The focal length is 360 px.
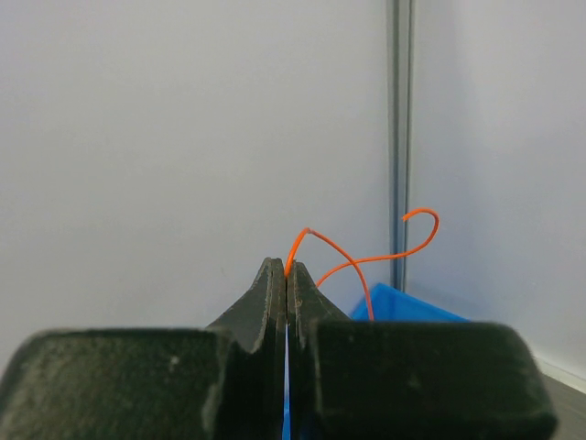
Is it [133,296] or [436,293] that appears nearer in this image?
[133,296]

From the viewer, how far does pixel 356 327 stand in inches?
1.34

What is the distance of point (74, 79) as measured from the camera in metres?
0.25

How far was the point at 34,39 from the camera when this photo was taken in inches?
9.06

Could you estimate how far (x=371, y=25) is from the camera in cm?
48.8

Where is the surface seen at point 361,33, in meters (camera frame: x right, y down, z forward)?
(0.090, -0.252, 0.477)

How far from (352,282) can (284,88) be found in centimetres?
41.1

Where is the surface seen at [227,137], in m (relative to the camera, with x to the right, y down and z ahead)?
(-0.068, -0.086, 0.369)

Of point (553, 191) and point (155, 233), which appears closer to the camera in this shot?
point (155, 233)

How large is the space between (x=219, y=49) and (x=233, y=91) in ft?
0.13

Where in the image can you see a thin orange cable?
[361,261]

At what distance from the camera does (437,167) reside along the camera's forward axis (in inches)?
24.40

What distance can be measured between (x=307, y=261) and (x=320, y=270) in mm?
46

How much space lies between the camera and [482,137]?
1.778 ft

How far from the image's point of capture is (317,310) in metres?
0.09

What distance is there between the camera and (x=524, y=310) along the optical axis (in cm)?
65.9

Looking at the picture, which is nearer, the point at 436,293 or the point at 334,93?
the point at 334,93

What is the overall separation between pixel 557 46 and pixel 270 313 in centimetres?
52.6
